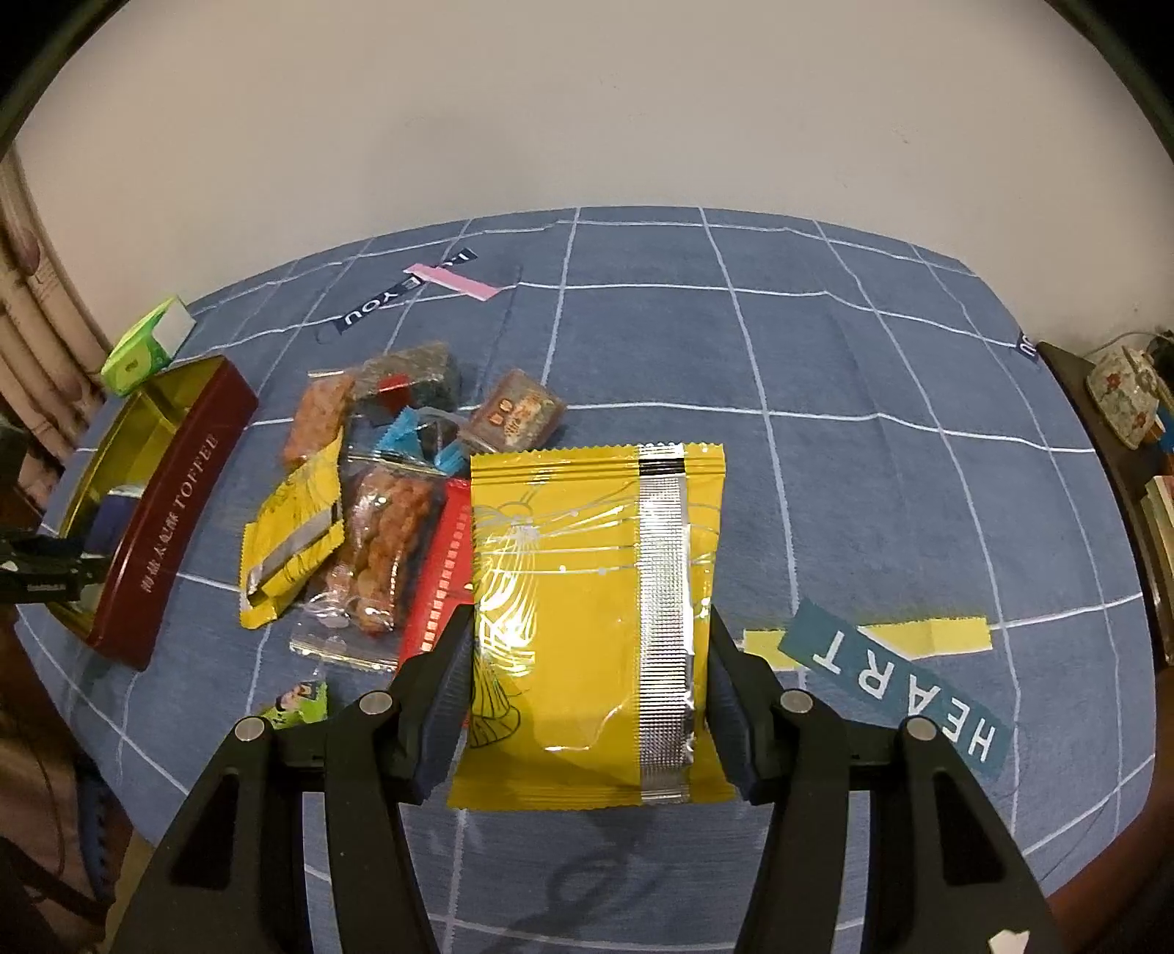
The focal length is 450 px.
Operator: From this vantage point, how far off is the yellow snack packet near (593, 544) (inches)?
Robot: 4.2 inches
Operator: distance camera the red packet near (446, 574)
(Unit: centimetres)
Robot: 17.8 centimetres
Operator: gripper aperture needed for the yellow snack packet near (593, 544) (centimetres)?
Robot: 5.4 centimetres
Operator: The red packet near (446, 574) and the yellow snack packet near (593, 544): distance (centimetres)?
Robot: 9.4 centimetres
